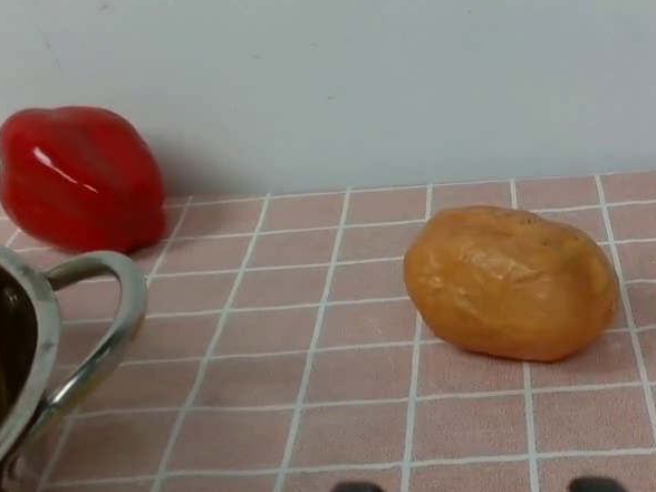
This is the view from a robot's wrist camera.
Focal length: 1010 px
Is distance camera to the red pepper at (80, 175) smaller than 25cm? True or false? false
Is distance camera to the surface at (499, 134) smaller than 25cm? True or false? false
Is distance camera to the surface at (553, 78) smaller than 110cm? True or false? true
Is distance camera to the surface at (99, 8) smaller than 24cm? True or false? false
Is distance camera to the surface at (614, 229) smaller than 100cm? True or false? true
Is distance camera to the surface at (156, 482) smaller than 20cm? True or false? false
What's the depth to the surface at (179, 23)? 53.2cm from the camera.
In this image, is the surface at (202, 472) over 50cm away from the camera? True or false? false
